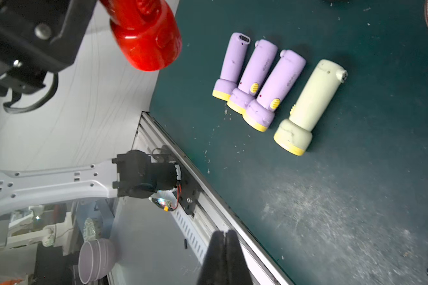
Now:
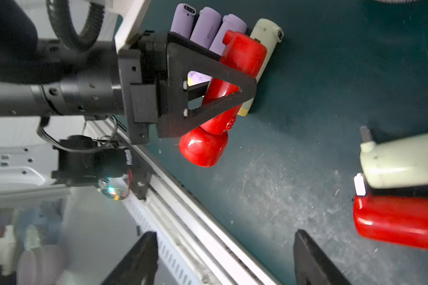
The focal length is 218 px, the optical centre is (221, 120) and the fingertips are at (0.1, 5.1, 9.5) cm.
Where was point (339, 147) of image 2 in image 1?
[411, 206]
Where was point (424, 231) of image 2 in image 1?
out of view
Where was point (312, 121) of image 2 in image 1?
[378, 171]
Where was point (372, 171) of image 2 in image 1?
out of view
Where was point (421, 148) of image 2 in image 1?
out of view
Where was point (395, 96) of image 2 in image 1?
out of view
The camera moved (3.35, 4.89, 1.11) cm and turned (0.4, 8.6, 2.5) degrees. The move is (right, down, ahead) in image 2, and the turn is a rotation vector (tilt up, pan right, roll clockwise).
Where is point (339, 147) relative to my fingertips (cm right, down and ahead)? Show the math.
Same point in image 1: (411, 206)
Lens distortion: small, but non-square pixels can throw off triangulation
Depth by eye ≈ 24.0 cm
Right of the camera ≈ 13.0 cm
Down from the camera ≈ 2.8 cm
Offset = (right, down, depth) - fingertips = (13.0, 2.8, 24.0) - (0.1, 5.1, 9.5) = (12.9, -2.3, 14.5) cm
Between the fingers? no
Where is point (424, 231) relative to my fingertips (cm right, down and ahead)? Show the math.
Same point in image 1: out of view, so can't triangulate
Depth by eye ≈ 16.6 cm
Right of the camera ≈ 15.5 cm
Down from the camera ≈ 8.0 cm
Offset = (right, down, depth) - fingertips = (15.5, 8.0, 16.6) - (0.1, 5.1, 9.5) = (15.4, 2.9, 7.1) cm
Between the fingers? no
